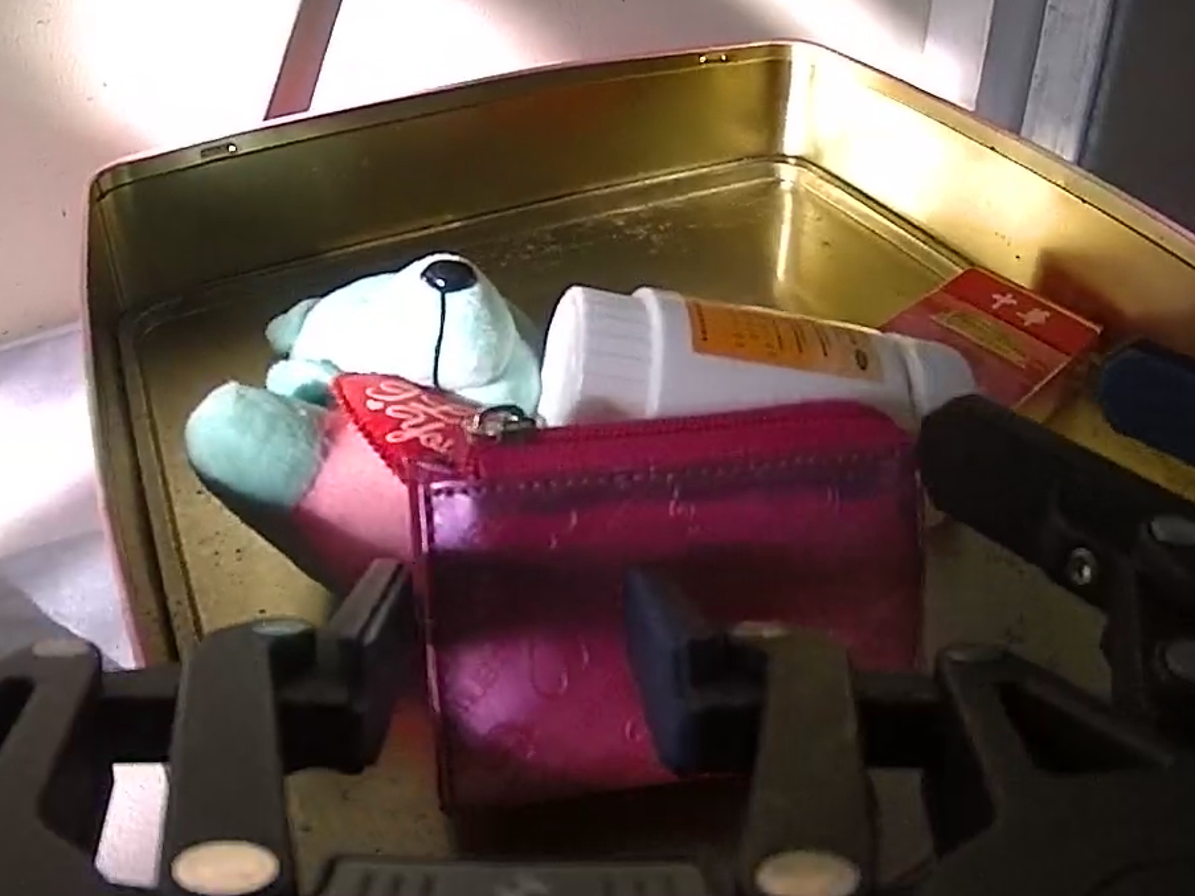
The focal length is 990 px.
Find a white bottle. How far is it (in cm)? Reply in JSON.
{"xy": [740, 354], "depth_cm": 21.9}
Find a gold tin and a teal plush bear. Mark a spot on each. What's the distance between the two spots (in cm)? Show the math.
Gold tin: at (806, 129), depth ~ 42.3 cm
Teal plush bear: at (396, 354), depth ~ 23.2 cm
Gap across the image ~ 18.8 cm
Depth gap = 42.3 - 23.2 = 19.1 cm
Total distance = sqrt(gap across the image**2 + depth gap**2) = sqrt(18.8**2 + 19.1**2) = 26.8 cm
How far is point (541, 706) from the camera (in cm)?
14.5
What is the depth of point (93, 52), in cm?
32.1
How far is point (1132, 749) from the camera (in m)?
0.070
